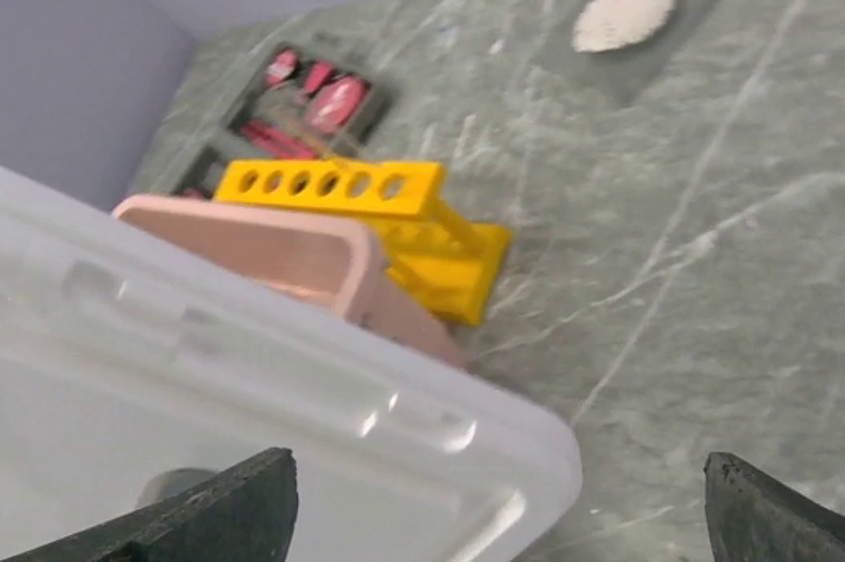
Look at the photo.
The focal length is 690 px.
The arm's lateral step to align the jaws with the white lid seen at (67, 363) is 114 millimetres left.
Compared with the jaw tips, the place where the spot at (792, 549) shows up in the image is lower.
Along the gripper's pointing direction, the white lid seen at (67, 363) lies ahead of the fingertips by 36 millimetres.
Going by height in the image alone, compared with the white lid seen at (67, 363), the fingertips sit lower.
